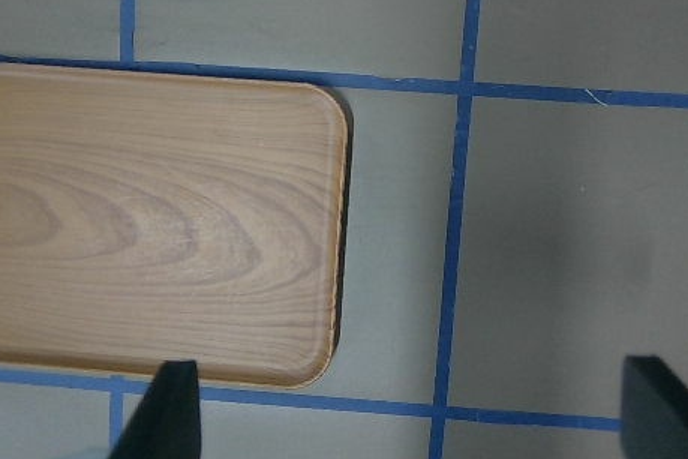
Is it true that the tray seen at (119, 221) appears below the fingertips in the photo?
No.
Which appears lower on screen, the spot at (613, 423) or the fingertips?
The spot at (613, 423).
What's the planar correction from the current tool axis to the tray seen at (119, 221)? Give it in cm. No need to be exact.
19 cm to the left, 5 cm down.
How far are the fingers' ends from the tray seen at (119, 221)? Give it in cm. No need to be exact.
39 cm.
